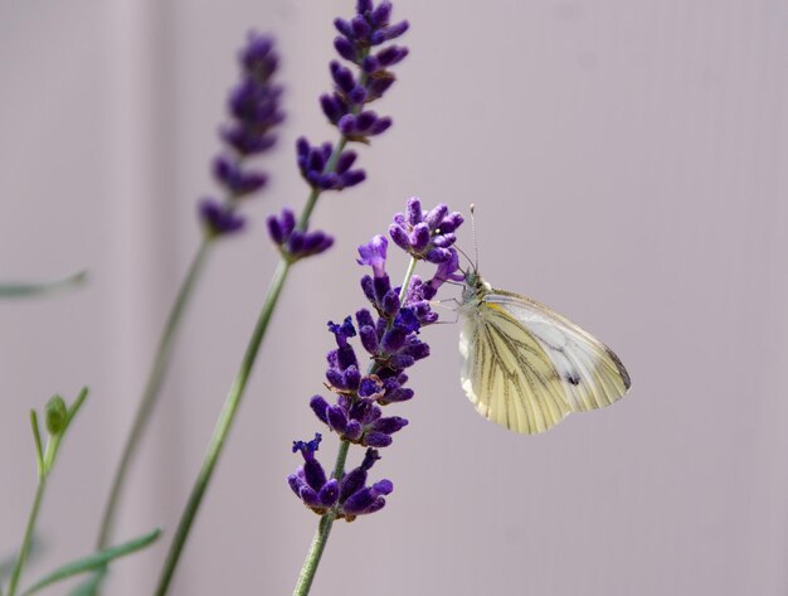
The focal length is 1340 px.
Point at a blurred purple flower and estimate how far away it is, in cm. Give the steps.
Location: (244, 136)
Edge pixels: (219, 234), (267, 35)
Apparent size = √((267 − 219)² + (234 − 35)²) = 205 px
Real size ≈ 3.5 cm
Distance = focal length × real size / apparent size = 1340 × 3.5 / 205 = 22.9 cm
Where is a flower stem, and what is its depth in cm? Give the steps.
Location: (234, 393)
Edge pixels: (155, 594), (344, 136)
Apparent size = √((344 − 155)² + (594 − 136)²) = 495 px
Real size ≈ 7.4 cm
Distance = focal length × real size / apparent size = 1340 × 7.4 / 495 = 20.0 cm
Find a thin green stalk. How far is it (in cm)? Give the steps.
Location: (151, 391)
Edge pixels: (98, 550), (207, 237)
Apparent size = √((207 − 98)² + (550 − 237)²) = 331 px
Real size ≈ 5.6 cm
Distance = focal length × real size / apparent size = 1340 × 5.6 / 331 = 22.7 cm
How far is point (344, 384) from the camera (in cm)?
21.0
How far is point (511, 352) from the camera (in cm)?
31.8
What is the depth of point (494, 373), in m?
0.31
